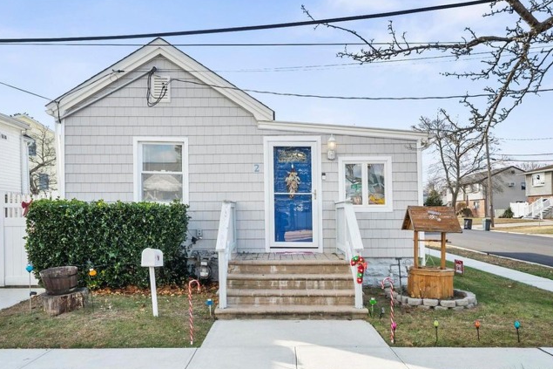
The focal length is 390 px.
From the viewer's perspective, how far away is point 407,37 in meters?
4.20

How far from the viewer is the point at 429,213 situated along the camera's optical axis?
6818 mm

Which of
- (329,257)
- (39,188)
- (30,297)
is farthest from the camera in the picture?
(39,188)

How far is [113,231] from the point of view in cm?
729

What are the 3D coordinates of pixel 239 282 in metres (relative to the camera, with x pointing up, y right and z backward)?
(-1.67, -0.64, -6.59)

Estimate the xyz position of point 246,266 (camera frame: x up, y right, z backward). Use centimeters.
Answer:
(-148, -54, -699)

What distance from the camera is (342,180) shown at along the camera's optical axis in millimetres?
8275

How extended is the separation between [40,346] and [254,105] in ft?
18.6

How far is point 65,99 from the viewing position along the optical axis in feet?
26.9

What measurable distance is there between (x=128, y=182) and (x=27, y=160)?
10697 mm

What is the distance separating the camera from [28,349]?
4672 millimetres

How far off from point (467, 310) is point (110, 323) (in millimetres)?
5575

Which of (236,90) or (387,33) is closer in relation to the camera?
(387,33)

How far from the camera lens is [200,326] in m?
5.51

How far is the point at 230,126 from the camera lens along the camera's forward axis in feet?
27.7

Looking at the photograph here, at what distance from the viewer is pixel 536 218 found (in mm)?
38782

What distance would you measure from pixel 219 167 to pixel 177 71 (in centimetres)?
228

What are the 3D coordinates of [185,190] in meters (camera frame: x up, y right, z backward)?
(-0.14, -1.96, -8.36)

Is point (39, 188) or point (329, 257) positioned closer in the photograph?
point (329, 257)

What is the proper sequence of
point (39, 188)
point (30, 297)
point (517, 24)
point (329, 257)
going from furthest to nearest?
1. point (39, 188)
2. point (329, 257)
3. point (30, 297)
4. point (517, 24)

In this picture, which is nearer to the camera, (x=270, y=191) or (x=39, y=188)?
(x=270, y=191)

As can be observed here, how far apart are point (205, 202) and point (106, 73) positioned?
136 inches

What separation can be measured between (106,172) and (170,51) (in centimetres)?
294
